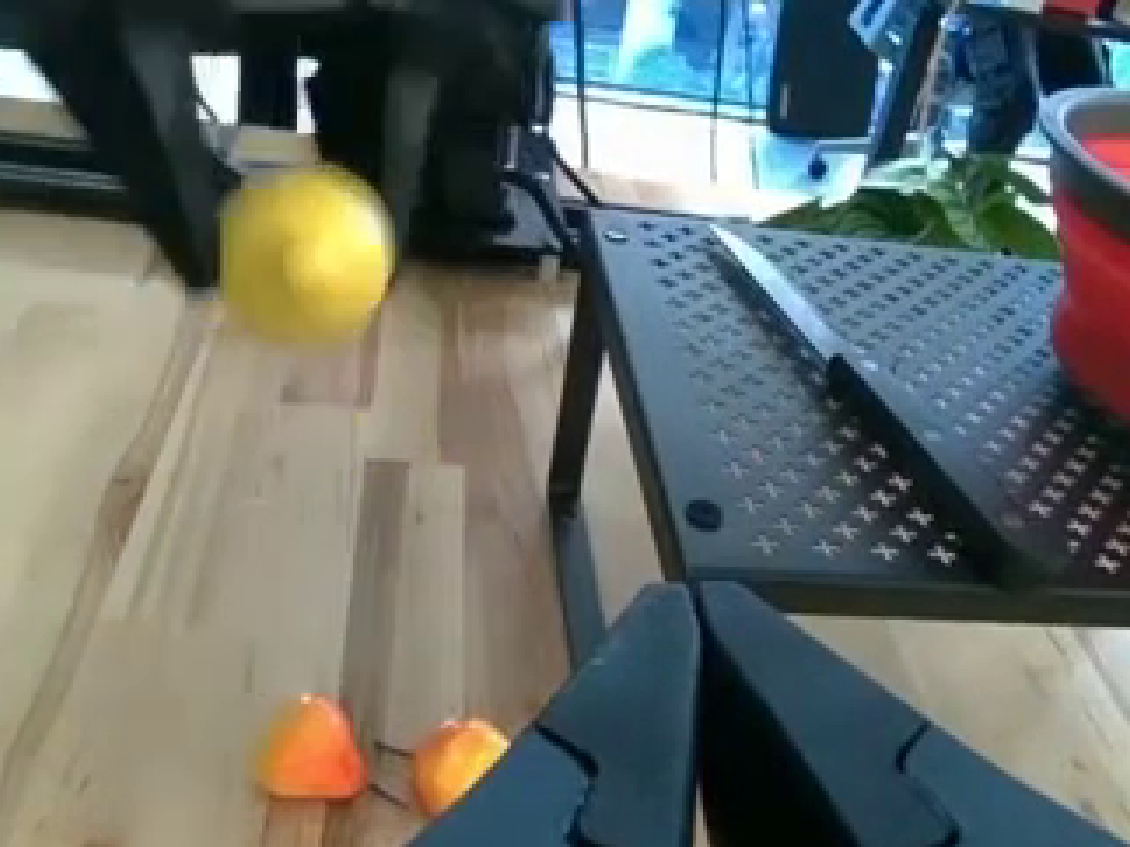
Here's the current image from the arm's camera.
grip width for the small orange fruit at (309, 757): 2.8 cm
distance between the black perforated stand at (792, 512) and the small orange fruit at (309, 757): 16.8 cm
lens-to-small orange fruit at (309, 757) distance: 34.7 cm
